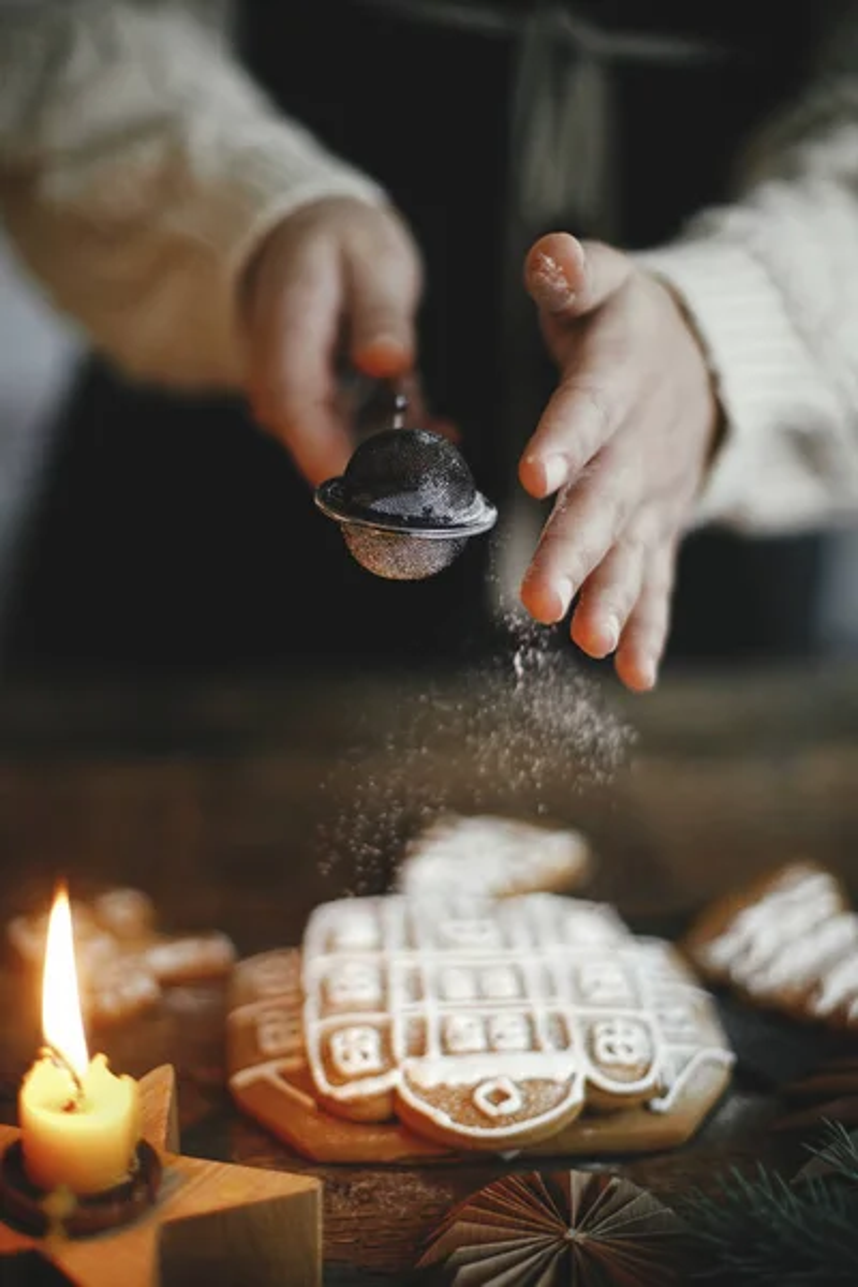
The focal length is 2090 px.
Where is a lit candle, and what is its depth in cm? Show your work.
Position in the image: (74, 1088)
Edges: (58, 891), (84, 1193)
Span in the image = √((84 - 58)² + (1193 - 891)²) = 303 px
Actual span ≈ 9.6 cm
Distance = focal length · actual span / span in the image = 2090 · 9.6 / 303 = 66.2 cm
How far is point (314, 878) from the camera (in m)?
0.978
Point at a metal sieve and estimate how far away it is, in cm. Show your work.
Position in the image: (406, 503)
Edges: (346, 470), (477, 535)
Span in the image = √((477 - 346)² + (535 - 470)²) = 146 px
Actual span ≈ 4.7 cm
Distance = focal length · actual span / span in the image = 2090 · 4.7 / 146 = 67.3 cm
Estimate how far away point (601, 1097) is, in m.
0.784
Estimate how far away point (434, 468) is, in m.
0.667
